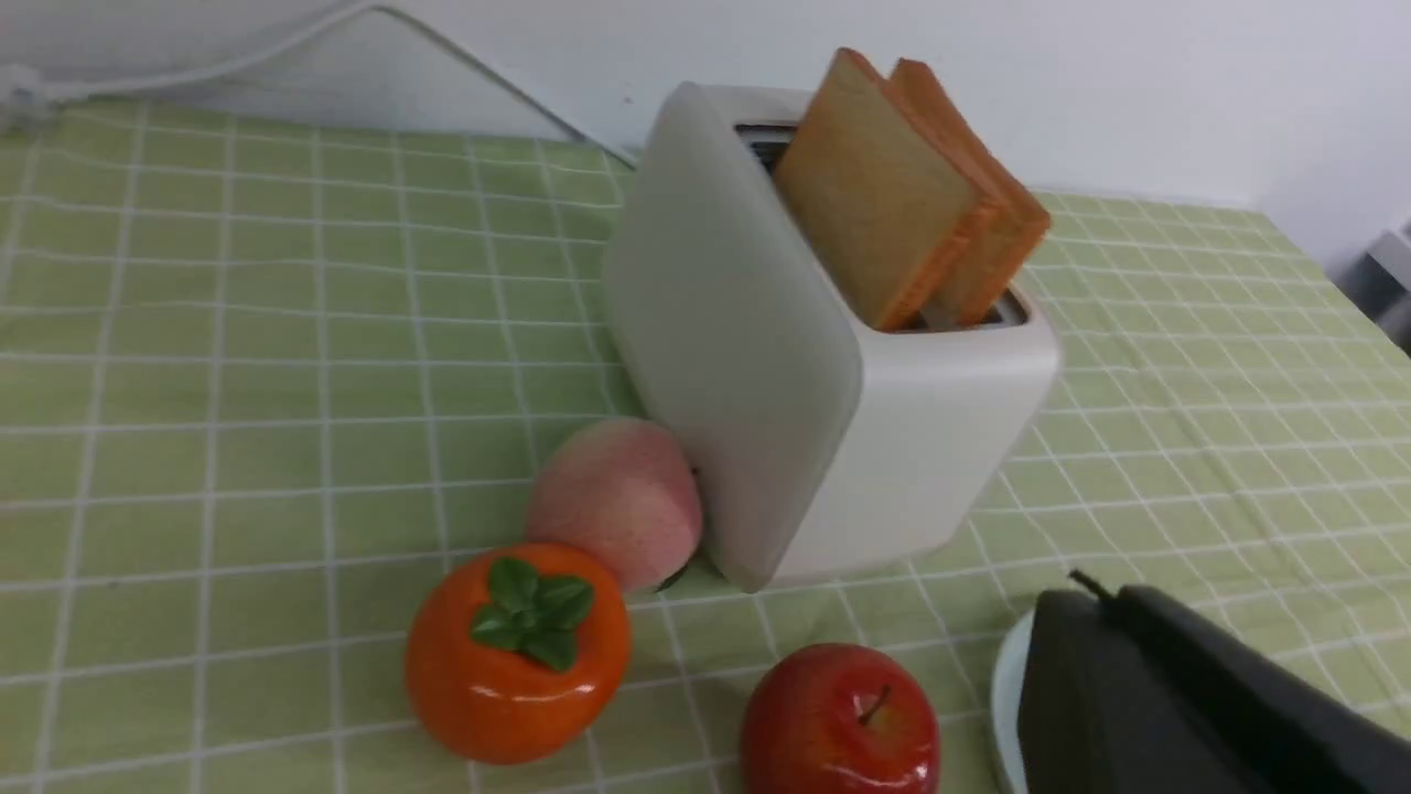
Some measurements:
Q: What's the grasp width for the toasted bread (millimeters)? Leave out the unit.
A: 69
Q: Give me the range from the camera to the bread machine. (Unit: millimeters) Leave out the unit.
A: 383
